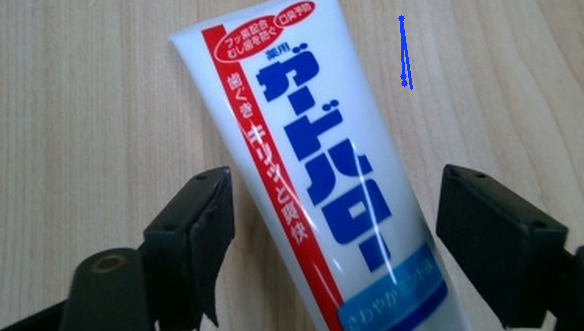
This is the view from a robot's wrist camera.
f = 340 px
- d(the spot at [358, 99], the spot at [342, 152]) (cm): 2
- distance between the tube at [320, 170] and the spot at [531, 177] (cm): 9
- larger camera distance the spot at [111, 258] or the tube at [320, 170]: tube at [320, 170]
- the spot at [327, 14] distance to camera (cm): 11
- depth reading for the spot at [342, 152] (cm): 10
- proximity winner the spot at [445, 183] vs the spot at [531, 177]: spot at [445, 183]
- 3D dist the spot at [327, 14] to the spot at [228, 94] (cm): 4
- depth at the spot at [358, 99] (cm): 10
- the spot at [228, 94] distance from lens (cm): 11
